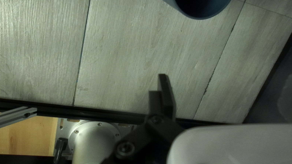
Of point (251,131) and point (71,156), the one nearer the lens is point (251,131).
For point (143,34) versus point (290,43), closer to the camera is point (143,34).
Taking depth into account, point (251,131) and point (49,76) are 0.401 meters apart.
